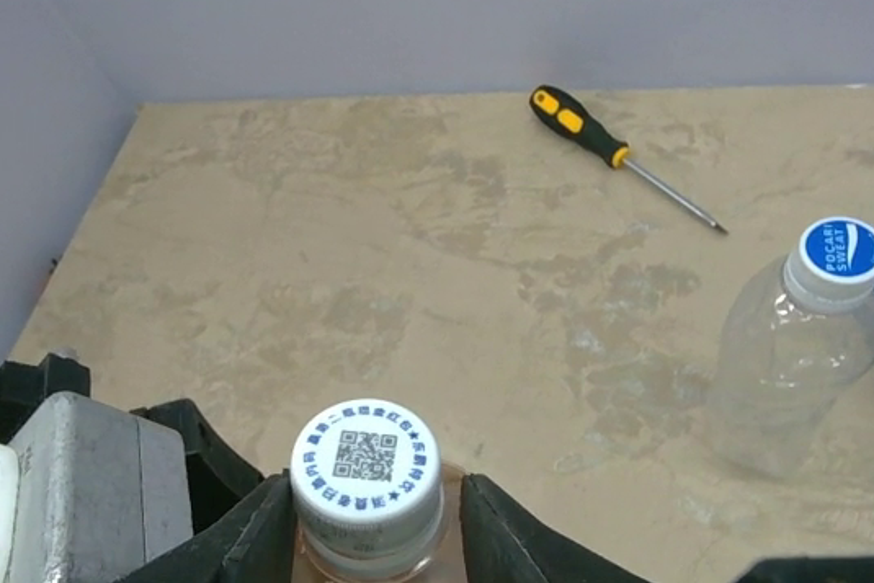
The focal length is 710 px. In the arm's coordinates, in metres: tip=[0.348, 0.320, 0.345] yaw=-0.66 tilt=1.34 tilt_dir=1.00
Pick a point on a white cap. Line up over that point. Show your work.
White cap: at (363, 462)
Going straight down, the gripper lands at: (376, 498)
Error right in the picture ≈ 0.002 m
Error up in the picture ≈ 0.002 m
Picture right, in the arm's axes = (cos(yaw), sin(yaw)) = (cos(-0.66), sin(-0.66)) = (0.790, -0.613)
Picture up, in the arm's axes = (-sin(yaw), cos(yaw)) = (0.613, 0.790)
Move = error right × picture right + error up × picture up = 0.002 × (0.790, -0.613) + 0.002 × (0.613, 0.790) = (0.003, 0.000) m
New position = tip + move = (0.348, 0.320) + (0.003, 0.000) = (0.351, 0.320) m
Distance to move = √(0.003² + 0.000²) = 0.003 m
Lined up before the move (within 0.02 m)? 0.003 < 0.02, so yes
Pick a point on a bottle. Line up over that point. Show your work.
Bottle: at (806, 332)
Going straight down, the gripper lands at: (376, 498)
Error right in the picture ≈ 0.131 m
Error up in the picture ≈ 0.104 m
Picture right, in the arm's axes = (cos(yaw), sin(yaw)) = (cos(-0.66), sin(-0.66)) = (0.790, -0.613)
Picture up, in the arm's axes = (-sin(yaw), cos(yaw)) = (0.613, 0.790)
Move = error right × picture right + error up × picture up = 0.131 × (0.790, -0.613) + 0.104 × (0.613, 0.790) = (0.167, 0.002) m
New position = tip + move = (0.348, 0.320) + (0.167, 0.002) = (0.515, 0.322) m
Distance to move = √(0.167² + 0.002²) = 0.167 m
Lined up before the move (within 0.02 m)? 0.167 ≥ 0.02, so no
